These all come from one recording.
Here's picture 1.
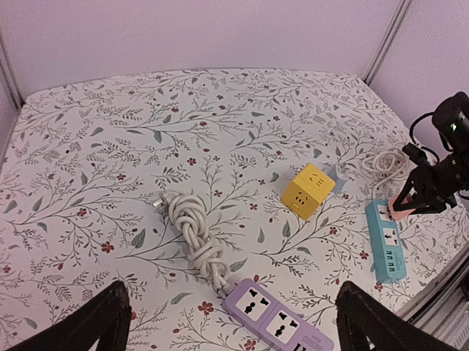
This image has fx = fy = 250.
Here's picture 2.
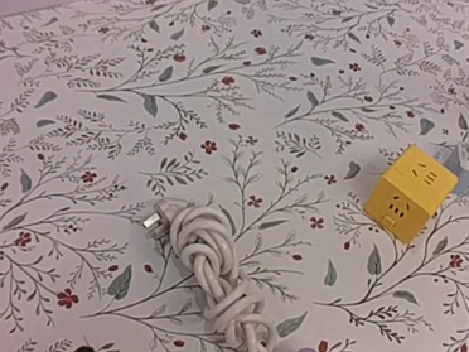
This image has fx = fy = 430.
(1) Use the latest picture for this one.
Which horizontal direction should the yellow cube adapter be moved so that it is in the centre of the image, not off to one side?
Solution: Left.
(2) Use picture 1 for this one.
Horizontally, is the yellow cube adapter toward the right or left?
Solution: Right.
